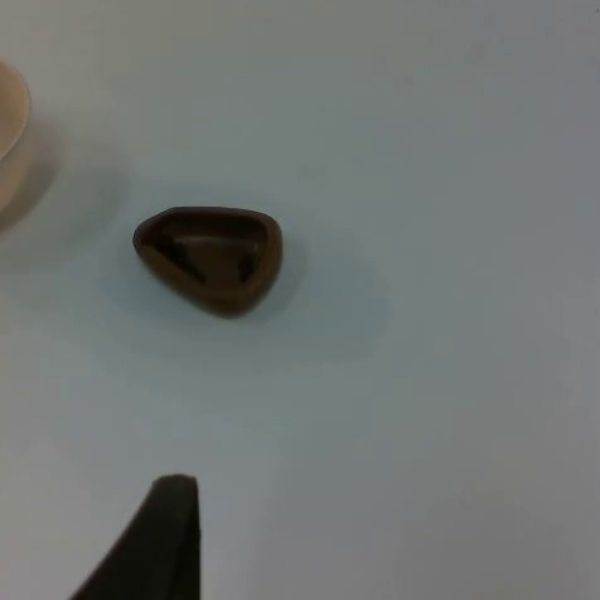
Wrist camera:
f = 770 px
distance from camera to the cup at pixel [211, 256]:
49.0 centimetres.
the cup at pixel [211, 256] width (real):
8.9 centimetres.
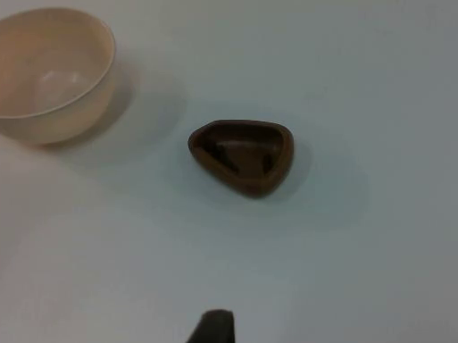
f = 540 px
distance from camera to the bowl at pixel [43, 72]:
55.0 centimetres.
